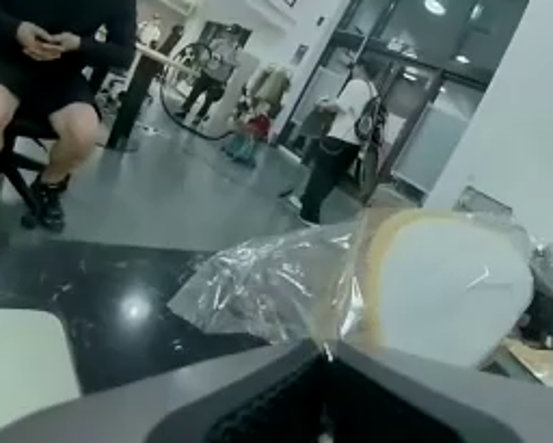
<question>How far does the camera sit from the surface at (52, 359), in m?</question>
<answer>around 0.263 meters</answer>
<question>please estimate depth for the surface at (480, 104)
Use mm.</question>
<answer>around 3657 millimeters</answer>
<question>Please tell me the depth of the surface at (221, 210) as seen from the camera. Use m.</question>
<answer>around 2.444 meters</answer>
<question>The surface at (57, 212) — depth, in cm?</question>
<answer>around 129.7 centimeters</answer>
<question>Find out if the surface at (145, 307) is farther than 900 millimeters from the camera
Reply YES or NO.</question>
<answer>NO</answer>
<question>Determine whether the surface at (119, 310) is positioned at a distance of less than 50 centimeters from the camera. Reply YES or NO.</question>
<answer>YES</answer>
